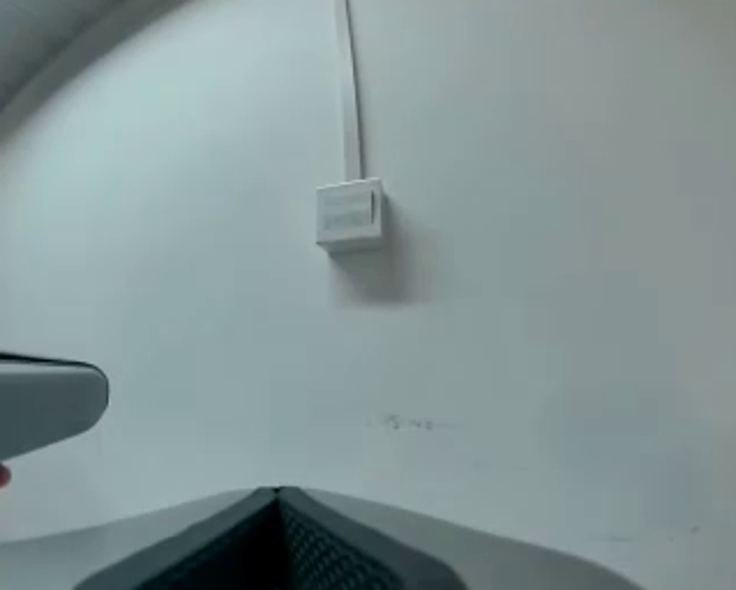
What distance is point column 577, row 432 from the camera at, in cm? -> 37.9cm
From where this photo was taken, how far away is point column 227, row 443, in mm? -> 459mm
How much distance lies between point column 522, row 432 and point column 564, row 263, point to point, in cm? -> 20.2cm
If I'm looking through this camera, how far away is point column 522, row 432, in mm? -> 393mm
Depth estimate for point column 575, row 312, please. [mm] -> 406mm
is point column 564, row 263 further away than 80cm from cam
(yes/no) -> No
